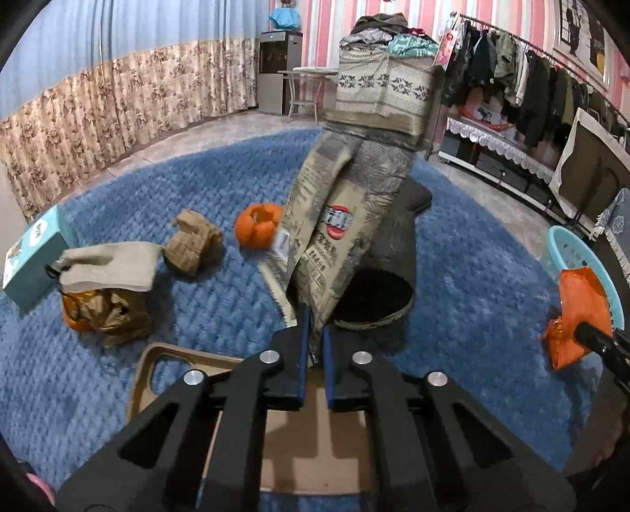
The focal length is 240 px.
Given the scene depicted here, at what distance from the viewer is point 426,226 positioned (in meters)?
0.231

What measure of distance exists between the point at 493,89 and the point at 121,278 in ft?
7.206

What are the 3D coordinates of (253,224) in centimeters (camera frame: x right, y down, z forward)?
(-4.7, -2.1, 18.3)

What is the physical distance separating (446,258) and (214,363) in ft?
0.680

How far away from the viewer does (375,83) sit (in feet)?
5.152

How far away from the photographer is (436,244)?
0.215 metres

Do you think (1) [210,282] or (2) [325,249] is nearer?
(2) [325,249]

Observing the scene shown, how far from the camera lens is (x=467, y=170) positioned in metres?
1.713

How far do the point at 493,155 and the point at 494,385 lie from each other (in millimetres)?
2071

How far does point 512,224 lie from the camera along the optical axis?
1209 millimetres

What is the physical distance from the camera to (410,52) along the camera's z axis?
1239 millimetres

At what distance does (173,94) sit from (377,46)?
1.881 m

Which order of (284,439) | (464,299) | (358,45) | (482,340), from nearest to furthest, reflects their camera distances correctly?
1. (284,439)
2. (482,340)
3. (464,299)
4. (358,45)

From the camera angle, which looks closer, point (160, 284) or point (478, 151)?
point (160, 284)

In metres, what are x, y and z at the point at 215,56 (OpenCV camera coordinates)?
(-1.022, -2.003, 1.745)

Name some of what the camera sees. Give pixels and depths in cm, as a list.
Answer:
- dark cylinder (390, 268): 11.9 cm
- peeled-orange shell (258, 229): 18.5 cm
- printed snack bag (335, 229): 10.4 cm

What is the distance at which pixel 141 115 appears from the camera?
1.535 metres

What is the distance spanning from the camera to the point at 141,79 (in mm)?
1307
